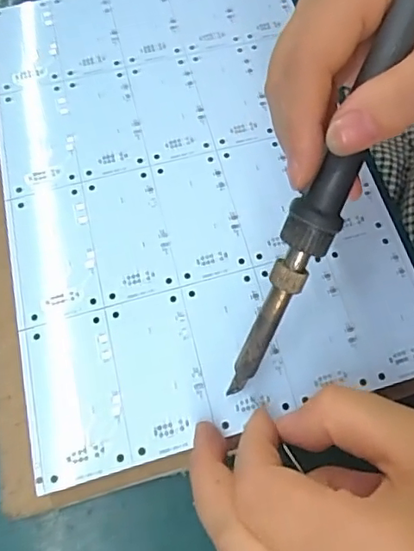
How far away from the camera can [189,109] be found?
10.16 inches

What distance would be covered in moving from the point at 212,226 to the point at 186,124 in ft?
0.181

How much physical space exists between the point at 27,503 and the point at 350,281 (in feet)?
0.493

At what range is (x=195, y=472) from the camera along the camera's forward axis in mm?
195

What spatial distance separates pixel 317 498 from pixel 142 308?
10.4 cm

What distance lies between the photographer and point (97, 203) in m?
0.245

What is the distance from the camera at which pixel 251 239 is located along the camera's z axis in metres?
0.238

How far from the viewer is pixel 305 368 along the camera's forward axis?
0.733ft

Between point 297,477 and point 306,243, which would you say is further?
point 306,243

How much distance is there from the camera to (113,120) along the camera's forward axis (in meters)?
0.256

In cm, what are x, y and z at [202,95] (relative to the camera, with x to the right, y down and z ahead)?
(-0.3, -9.0, 26.0)

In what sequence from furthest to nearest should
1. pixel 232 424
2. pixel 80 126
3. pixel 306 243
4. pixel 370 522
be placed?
pixel 80 126 → pixel 232 424 → pixel 306 243 → pixel 370 522

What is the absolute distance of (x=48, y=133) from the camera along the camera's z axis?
0.255 metres

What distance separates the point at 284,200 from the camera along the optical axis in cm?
24.3

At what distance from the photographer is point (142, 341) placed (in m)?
0.227

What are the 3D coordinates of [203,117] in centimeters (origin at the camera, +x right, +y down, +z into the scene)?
(-0.2, -7.8, 25.7)

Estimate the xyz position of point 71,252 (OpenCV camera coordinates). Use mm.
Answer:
(-59, -11, 239)

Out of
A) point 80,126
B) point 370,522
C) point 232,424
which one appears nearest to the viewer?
point 370,522

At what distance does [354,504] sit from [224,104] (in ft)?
0.596

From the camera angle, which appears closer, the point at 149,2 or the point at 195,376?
the point at 195,376

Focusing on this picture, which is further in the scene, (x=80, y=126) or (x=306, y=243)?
(x=80, y=126)

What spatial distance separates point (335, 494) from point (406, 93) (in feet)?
0.386

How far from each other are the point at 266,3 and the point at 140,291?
0.176 metres
